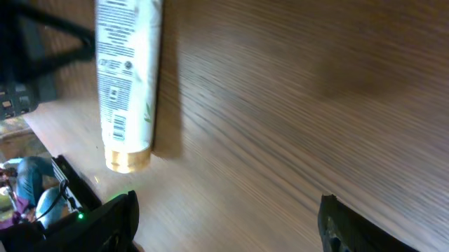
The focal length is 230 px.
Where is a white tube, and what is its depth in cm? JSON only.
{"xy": [128, 17], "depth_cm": 19.1}
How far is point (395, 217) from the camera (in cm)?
12.4
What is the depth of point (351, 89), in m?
0.121
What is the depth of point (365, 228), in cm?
6.7
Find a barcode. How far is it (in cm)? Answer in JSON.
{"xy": [121, 122], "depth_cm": 23.0}
